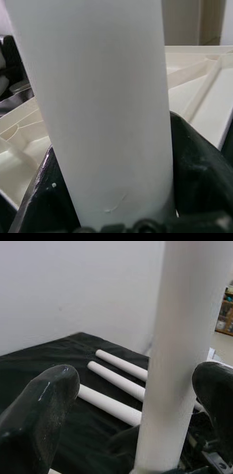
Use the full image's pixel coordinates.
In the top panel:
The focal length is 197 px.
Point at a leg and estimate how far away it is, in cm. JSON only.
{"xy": [99, 106], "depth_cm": 5.2}
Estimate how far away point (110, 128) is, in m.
0.052
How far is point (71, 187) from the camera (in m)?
0.059
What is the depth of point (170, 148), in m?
0.061
